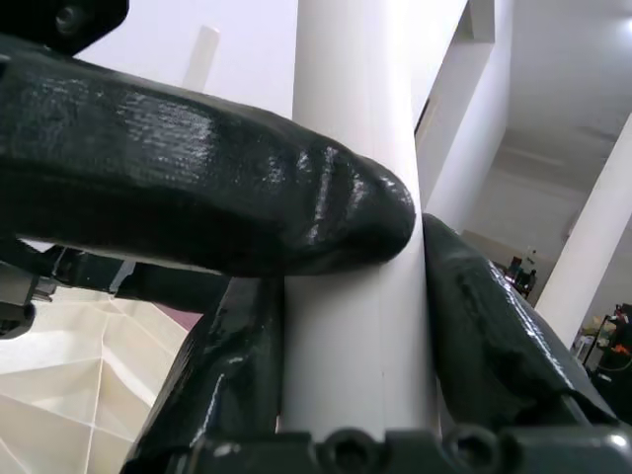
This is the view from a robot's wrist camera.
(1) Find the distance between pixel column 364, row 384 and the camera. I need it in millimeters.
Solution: Looks like 69 mm.
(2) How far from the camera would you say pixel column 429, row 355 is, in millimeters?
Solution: It's about 73 mm away.
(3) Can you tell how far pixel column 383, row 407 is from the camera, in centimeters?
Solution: Looks like 6.8 cm.
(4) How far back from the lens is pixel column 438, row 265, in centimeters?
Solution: Estimated at 7.5 cm.
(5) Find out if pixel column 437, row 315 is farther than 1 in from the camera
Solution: yes
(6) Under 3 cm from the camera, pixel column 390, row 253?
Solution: no
